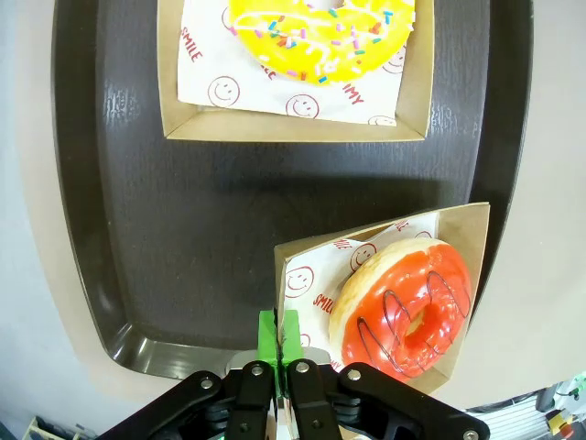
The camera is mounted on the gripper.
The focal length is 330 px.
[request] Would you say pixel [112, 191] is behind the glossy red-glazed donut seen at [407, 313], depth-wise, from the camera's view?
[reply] Yes
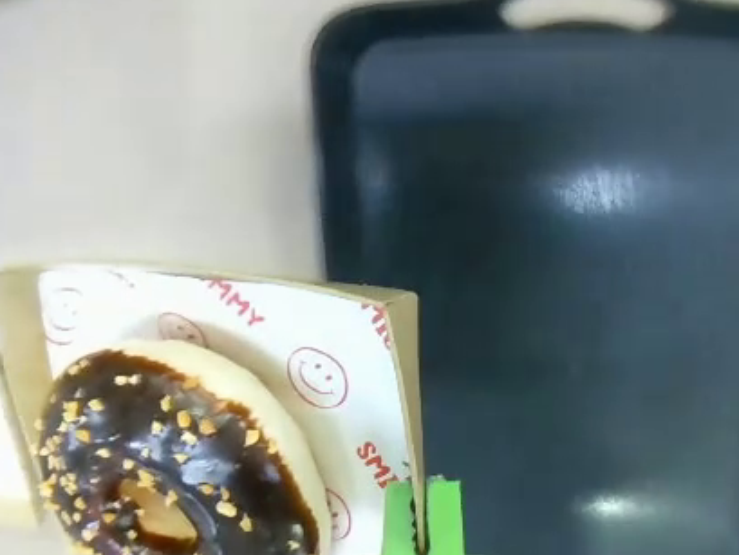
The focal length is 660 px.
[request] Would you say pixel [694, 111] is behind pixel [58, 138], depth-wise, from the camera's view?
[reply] No
